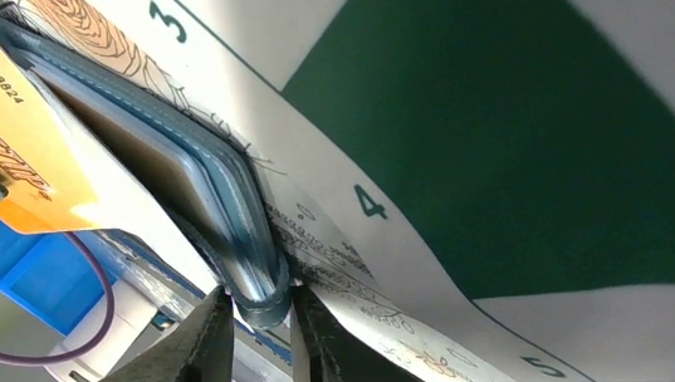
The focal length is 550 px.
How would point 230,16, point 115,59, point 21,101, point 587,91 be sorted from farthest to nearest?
point 21,101, point 115,59, point 230,16, point 587,91

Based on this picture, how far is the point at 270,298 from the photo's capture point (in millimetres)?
132

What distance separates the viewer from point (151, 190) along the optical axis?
13.1 centimetres

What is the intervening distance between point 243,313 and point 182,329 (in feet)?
0.121

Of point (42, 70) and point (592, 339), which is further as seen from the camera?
point (42, 70)

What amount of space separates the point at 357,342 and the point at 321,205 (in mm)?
28

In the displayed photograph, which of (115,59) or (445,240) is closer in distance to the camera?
(445,240)

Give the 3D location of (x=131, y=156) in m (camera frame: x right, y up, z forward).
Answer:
(-0.047, 0.008, 0.120)

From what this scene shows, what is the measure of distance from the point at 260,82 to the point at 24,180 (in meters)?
0.117

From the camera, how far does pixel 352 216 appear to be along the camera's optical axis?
8.5 centimetres

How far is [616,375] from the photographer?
0.241 ft

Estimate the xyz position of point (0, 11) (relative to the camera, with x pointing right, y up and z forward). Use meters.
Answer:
(-0.080, 0.043, 0.121)

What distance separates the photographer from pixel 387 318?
0.402 feet

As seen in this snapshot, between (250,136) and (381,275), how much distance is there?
3.4 cm

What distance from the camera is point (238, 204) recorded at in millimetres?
105

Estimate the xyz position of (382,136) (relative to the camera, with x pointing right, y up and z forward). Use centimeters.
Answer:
(0.5, 0.6, 6.3)

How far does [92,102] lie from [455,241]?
0.266 ft

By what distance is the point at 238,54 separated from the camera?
6.9cm

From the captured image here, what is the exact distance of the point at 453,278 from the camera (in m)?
0.080

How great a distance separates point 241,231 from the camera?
0.370ft

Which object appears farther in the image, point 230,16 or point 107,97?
point 107,97

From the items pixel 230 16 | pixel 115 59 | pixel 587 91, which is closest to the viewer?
pixel 587 91
